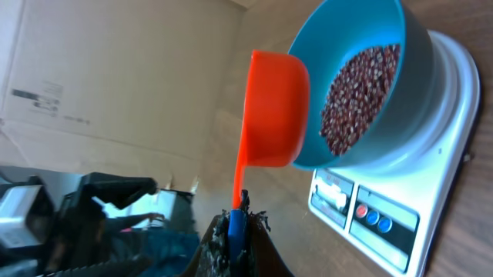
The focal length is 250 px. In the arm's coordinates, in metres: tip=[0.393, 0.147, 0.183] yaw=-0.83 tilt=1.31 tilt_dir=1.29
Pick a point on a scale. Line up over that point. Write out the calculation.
Scale: pixel (377, 199)
Spot straight below the gripper: right of the picture
Error right in the picture ≈ -0.064 m
Error up in the picture ≈ 0.053 m
Picture right, in the arm's axes = (cos(yaw), sin(yaw)) = (cos(-0.83), sin(-0.83)) = (0.675, -0.738)
Picture up, in the arm's axes = (-sin(yaw), cos(yaw)) = (0.738, 0.675)
Move = error right * picture right + error up * picture up = -0.064 * (0.675, -0.738) + 0.053 * (0.738, 0.675) = (-0.004, 0.083) m
Goal = tip + move = (0.393, 0.147) + (-0.004, 0.083) = (0.389, 0.230) m
Length of the move = sqrt((-0.004)^2 + 0.083^2) = 0.083 m
Lined up to begin with (within 0.02 m)? 0.083 >= 0.02, so no
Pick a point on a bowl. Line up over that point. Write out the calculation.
Bowl: pixel (350, 26)
Spot straight below the gripper: right of the picture
Error right in the picture ≈ -0.007 m
Error up in the picture ≈ 0.212 m
Picture right, in the arm's axes = (cos(yaw), sin(yaw)) = (cos(-0.83), sin(-0.83)) = (0.675, -0.738)
Picture up, in the arm's axes = (-sin(yaw), cos(yaw)) = (0.738, 0.675)
Move = error right * picture right + error up * picture up = -0.007 * (0.675, -0.738) + 0.212 * (0.738, 0.675) = (0.152, 0.148) m
Goal = tip + move = (0.393, 0.147) + (0.152, 0.148) = (0.545, 0.295) m
Length of the move = sqrt(0.152^2 + 0.148^2) = 0.212 m
Lined up to begin with (within 0.02 m)? 0.212 >= 0.02, so no
